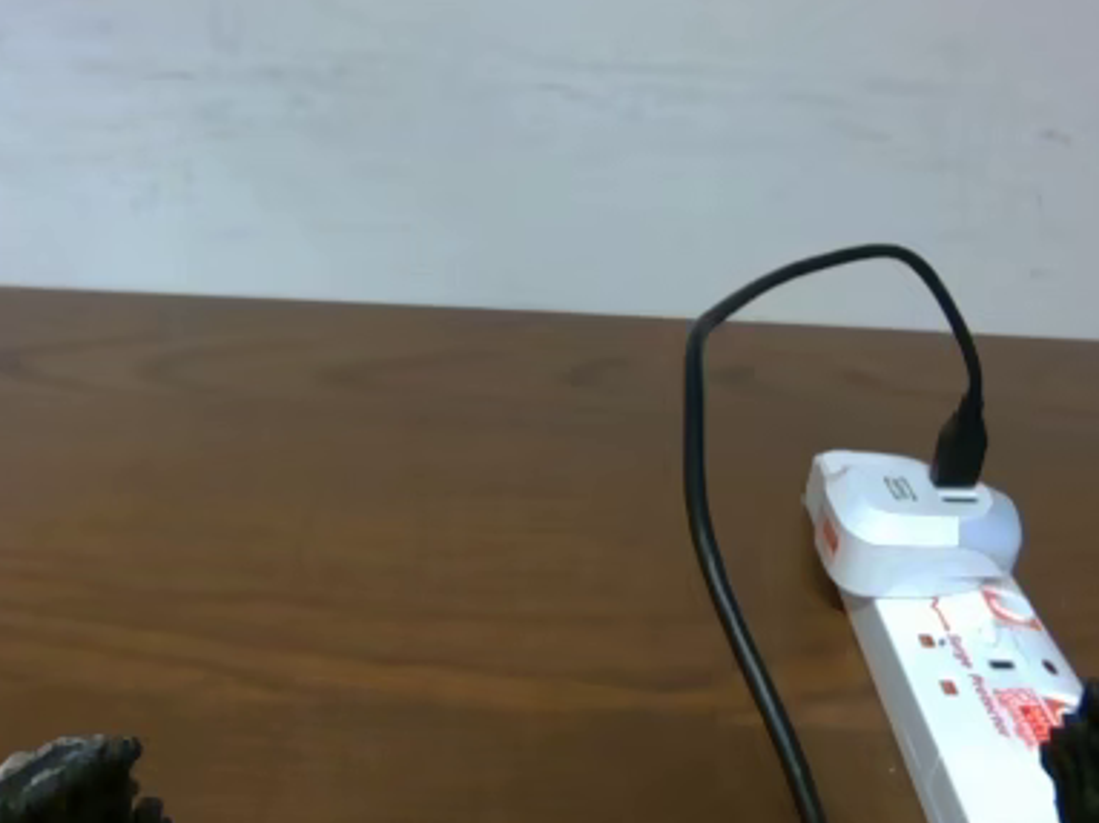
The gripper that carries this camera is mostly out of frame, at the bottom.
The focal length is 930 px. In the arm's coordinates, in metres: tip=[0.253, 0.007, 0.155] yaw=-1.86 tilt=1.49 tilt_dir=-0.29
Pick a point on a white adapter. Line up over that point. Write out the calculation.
White adapter: at (919, 543)
Spot straight below the gripper: below the picture
Error right in the picture ≈ 0.130 m
Error up in the picture ≈ 0.208 m
Picture right, in the arm's axes = (cos(yaw), sin(yaw)) = (cos(-1.86), sin(-1.86)) = (-0.285, -0.958)
Picture up, in the arm's axes = (-sin(yaw), cos(yaw)) = (0.958, -0.285)
Move = error right × picture right + error up × picture up = 0.130 × (-0.285, -0.958) + 0.208 × (0.958, -0.285) = (0.162, -0.184) m
New position = tip + move = (0.253, 0.007) + (0.162, -0.184) = (0.415, -0.177) m
Distance to move = √(0.162² + (-0.184)²) = 0.245 m
Lined up before the move (within 0.02 m)? 0.245 ≥ 0.02, so no
